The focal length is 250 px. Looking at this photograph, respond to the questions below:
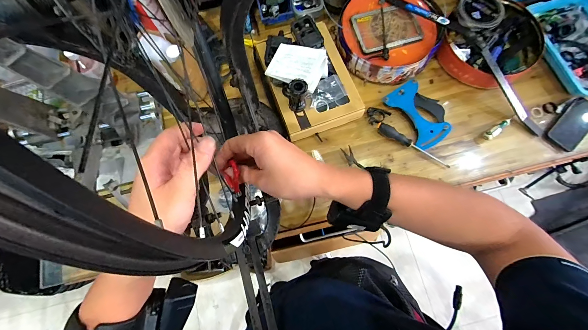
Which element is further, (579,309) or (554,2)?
(554,2)

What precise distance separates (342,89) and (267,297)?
1.842ft

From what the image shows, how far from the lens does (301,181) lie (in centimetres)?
28.0

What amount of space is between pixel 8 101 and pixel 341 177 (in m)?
0.740

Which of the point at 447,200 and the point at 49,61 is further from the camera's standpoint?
the point at 49,61

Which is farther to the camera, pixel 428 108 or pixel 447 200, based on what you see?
pixel 428 108

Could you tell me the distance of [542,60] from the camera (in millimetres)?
782

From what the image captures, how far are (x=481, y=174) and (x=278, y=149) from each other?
2.316 ft

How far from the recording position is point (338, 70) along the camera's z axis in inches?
28.81

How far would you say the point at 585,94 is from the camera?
759 millimetres

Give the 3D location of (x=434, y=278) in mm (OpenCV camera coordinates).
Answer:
(758, 614, 1370)

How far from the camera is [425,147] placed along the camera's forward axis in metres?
0.729

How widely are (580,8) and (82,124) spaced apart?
1.482 m

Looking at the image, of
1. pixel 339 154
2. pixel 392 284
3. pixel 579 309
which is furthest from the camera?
pixel 339 154

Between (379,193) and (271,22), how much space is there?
0.730m

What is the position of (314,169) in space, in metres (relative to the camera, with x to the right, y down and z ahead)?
(0.022, 0.005, 0.282)

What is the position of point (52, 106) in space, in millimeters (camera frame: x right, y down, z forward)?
(-609, -147, 641)

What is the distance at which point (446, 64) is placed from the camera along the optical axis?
0.776m

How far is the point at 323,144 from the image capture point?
0.733 meters

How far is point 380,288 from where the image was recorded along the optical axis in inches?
16.62

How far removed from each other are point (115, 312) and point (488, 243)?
1.220ft

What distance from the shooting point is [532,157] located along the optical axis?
2.453 feet

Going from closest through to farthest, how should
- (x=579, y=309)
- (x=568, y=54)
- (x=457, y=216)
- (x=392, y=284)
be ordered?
(x=579, y=309) → (x=457, y=216) → (x=392, y=284) → (x=568, y=54)
